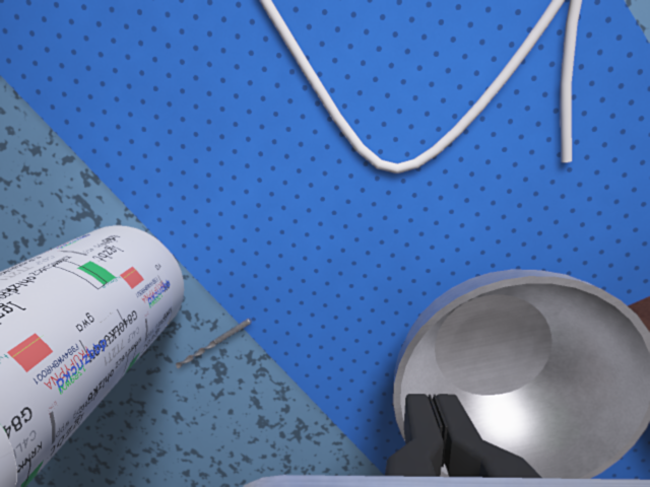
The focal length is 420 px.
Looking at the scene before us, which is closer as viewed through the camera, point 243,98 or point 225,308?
point 243,98

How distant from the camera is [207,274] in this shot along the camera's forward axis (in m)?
0.21

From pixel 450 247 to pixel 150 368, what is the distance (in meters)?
0.18

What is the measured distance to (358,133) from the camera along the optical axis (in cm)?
19.1

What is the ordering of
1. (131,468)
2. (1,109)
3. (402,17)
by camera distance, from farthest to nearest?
(131,468)
(1,109)
(402,17)

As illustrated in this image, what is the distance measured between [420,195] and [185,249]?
0.12 m

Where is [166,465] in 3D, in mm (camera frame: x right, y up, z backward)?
(-97, -135, -254)

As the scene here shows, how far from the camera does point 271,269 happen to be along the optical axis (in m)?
0.21

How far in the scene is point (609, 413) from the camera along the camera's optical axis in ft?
0.62

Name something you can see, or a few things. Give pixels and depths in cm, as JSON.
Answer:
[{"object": "bowl", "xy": [534, 368], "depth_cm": 21.5}]

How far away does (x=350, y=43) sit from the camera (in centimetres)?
18.0

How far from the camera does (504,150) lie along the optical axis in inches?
7.45

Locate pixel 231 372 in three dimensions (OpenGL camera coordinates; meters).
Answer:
(-0.052, -0.072, -0.233)

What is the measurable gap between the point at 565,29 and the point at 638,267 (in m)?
0.12

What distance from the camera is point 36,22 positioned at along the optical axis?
185 mm

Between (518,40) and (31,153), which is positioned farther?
(31,153)

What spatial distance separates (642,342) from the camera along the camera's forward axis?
0.548 ft

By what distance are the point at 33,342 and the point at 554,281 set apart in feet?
0.58
